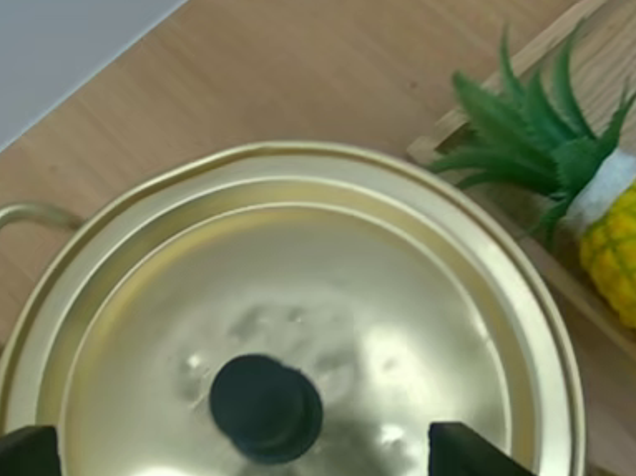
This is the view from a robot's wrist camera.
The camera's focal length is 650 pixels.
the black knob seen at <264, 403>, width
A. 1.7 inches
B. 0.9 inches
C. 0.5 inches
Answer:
B
